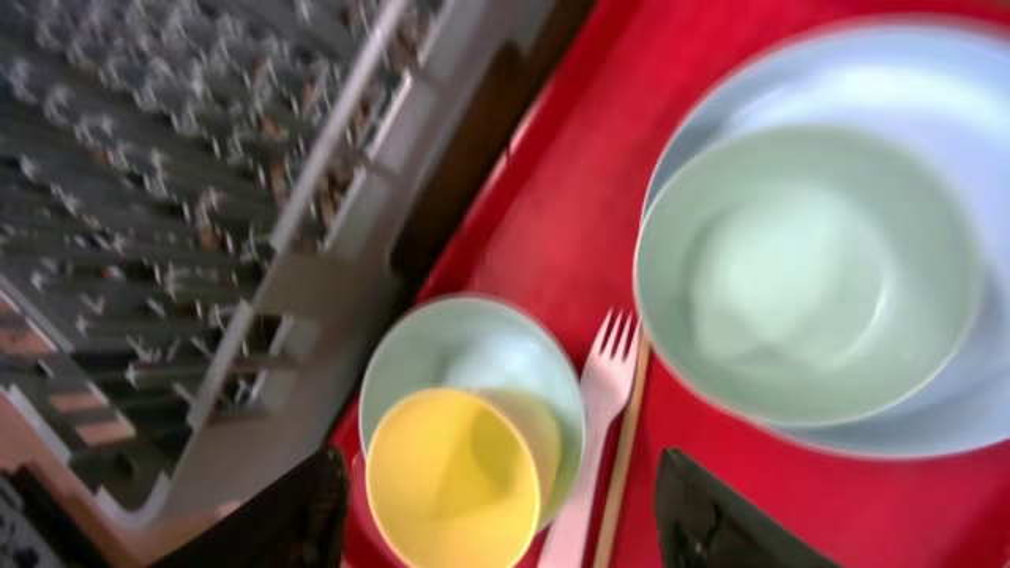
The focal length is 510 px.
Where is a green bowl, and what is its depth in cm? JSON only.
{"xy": [811, 269], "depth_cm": 23.7}
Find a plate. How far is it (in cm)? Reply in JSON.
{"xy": [903, 81], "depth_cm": 22.4}
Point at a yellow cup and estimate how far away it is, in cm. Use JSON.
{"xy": [464, 450], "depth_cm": 23.6}
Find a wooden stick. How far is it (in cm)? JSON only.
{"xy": [628, 425], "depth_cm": 25.9}
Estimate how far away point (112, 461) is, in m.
0.28
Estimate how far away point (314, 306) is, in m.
0.27
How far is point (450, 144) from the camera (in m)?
0.29
